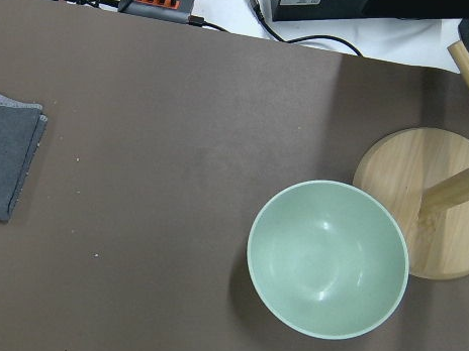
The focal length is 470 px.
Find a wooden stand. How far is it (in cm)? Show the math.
Pixel: (430, 174)
Opposite edges: (423, 128), (423, 276)
Apparent size = 276 - 128 = 148 px
Real size ≈ 14.7 cm
Distance from the camera = focal length * real size / apparent size = 470 * 14.7 / 148 = 46.7 cm
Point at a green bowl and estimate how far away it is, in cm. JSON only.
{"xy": [329, 259], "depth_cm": 43.7}
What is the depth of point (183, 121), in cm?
48.9
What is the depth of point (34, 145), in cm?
48.3
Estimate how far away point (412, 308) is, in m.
0.43
